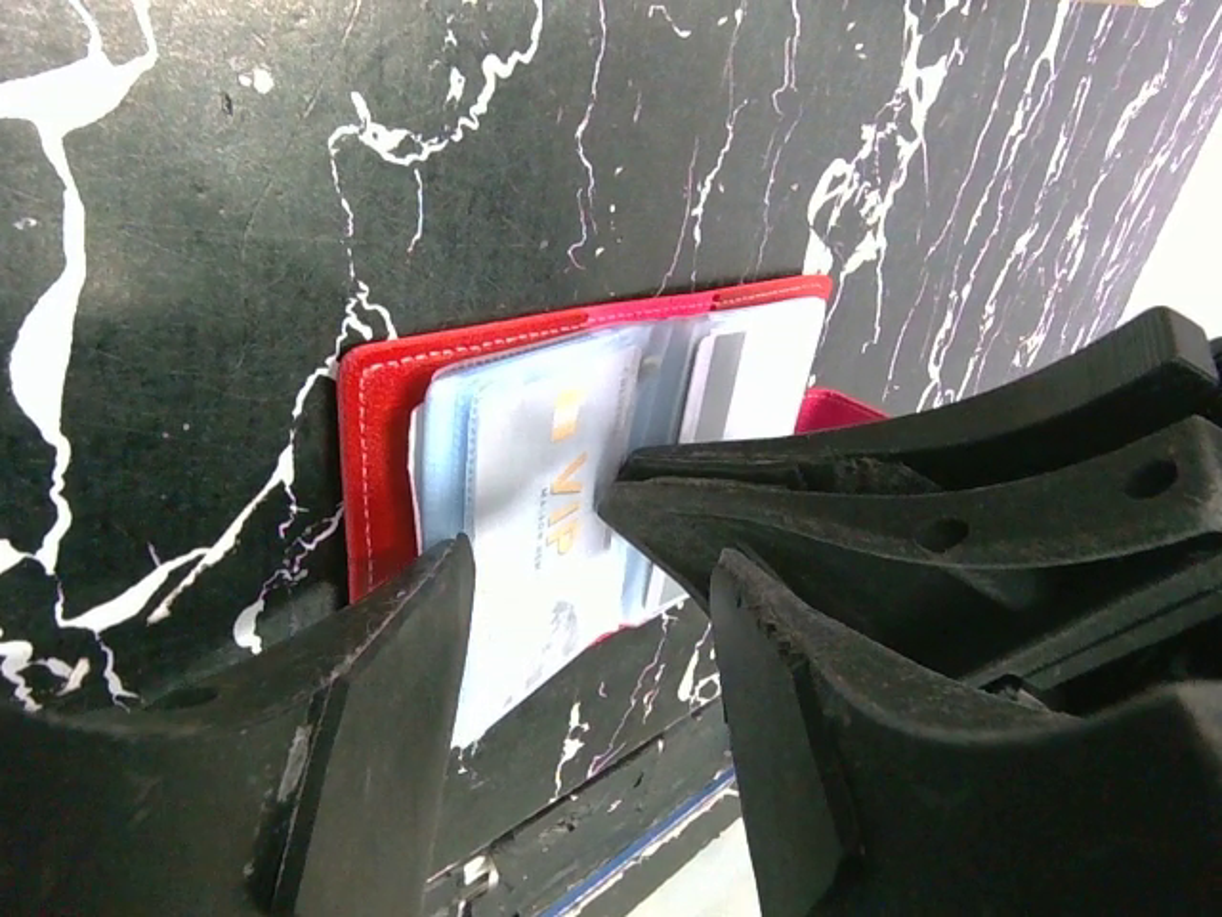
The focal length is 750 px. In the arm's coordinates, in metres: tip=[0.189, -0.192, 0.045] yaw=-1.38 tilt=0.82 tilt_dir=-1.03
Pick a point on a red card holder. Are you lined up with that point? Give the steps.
Red card holder: at (384, 381)
Going straight down, the gripper lands at: (518, 511)
Offset right in the image ~ -0.021 m
Offset up in the image ~ 0.038 m
Image right, in the arm's axes = (cos(yaw), sin(yaw)) = (cos(-1.38), sin(-1.38)) = (0.190, -0.982)
Image up, in the arm's axes = (-sin(yaw), cos(yaw)) = (0.982, 0.190)
Move = offset right * image right + offset up * image up = -0.021 * (0.190, -0.982) + 0.038 * (0.982, 0.190) = (0.033, 0.028) m
New position = tip + move = (0.189, -0.192) + (0.033, 0.028) = (0.222, -0.164) m
Length of the move = sqrt(0.033**2 + 0.028**2) = 0.043 m
Lined up (within 0.02 m)? 0.043 >= 0.02, so no
